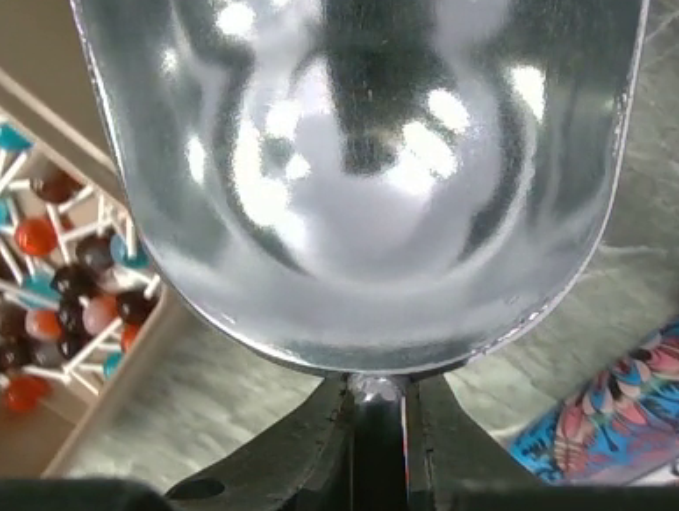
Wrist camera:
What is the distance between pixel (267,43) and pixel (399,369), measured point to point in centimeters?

5.2

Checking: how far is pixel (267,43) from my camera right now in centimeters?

10.0

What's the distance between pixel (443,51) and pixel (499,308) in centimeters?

3.9

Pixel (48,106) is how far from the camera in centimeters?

17.5

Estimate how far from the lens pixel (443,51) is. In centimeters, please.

10.0

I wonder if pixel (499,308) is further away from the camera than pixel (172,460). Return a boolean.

False

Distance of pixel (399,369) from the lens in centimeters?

10.8

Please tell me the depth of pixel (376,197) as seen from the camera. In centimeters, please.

10.4

